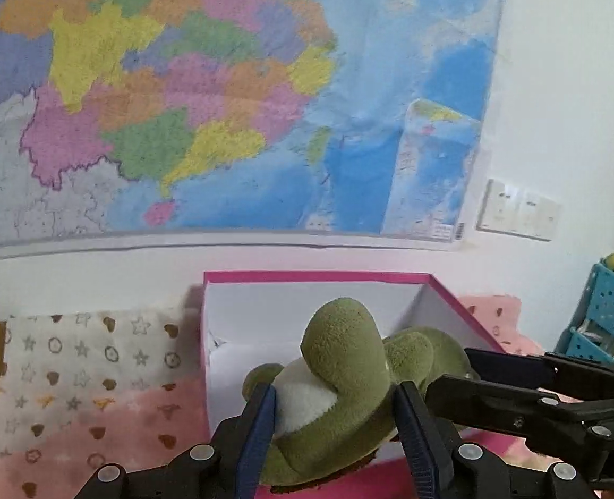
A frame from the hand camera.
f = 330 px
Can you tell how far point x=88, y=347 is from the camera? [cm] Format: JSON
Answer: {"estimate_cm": 31.7}
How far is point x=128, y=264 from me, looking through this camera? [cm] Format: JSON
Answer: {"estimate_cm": 34.0}
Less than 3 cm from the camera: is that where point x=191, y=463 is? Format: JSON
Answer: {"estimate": false}
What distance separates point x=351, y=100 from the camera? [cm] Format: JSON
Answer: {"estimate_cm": 34.8}
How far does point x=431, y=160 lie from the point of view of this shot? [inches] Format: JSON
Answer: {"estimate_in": 16.0}
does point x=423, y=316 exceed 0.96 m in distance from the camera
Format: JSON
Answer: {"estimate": false}
